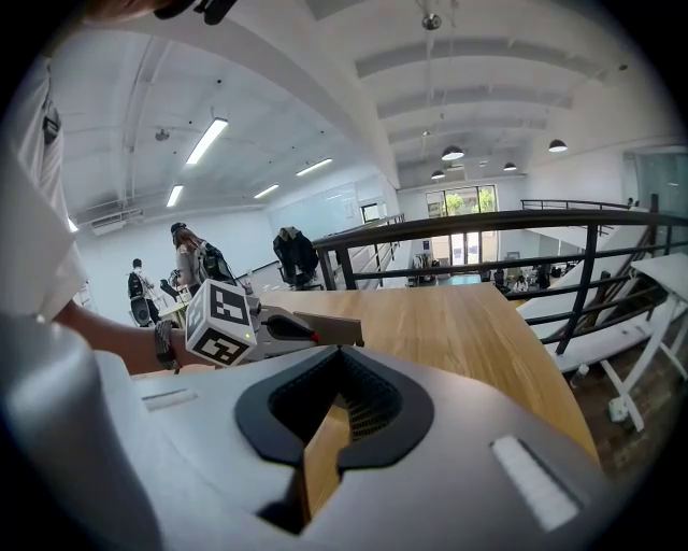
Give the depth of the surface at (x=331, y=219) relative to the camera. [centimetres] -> 439.3 cm
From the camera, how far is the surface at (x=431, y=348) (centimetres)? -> 29.8 cm
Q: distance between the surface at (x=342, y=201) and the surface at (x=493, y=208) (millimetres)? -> 4769 mm
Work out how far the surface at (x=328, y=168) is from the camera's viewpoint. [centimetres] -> 396.7 cm
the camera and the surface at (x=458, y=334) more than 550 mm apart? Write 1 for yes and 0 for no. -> 0
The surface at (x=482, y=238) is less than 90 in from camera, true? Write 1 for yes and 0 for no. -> 0
